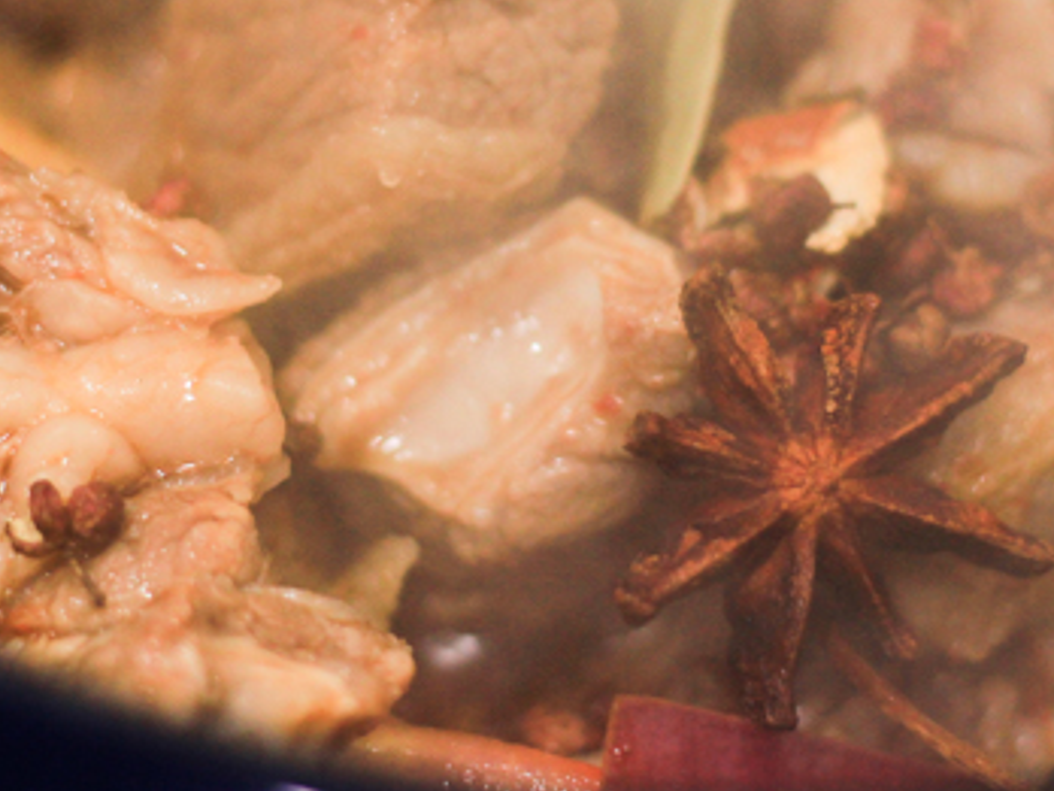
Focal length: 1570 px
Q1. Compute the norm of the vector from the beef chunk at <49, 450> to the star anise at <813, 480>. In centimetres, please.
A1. Just about 5.2 centimetres.

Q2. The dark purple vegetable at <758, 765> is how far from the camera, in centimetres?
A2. The depth is 9.3 centimetres.

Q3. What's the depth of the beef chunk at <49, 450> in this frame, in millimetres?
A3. The depth is 98 millimetres.

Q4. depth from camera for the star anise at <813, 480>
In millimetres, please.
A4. Approximately 112 millimetres.

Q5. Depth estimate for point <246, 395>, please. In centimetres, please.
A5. Depth: 10.0 centimetres.

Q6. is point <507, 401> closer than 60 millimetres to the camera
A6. No.

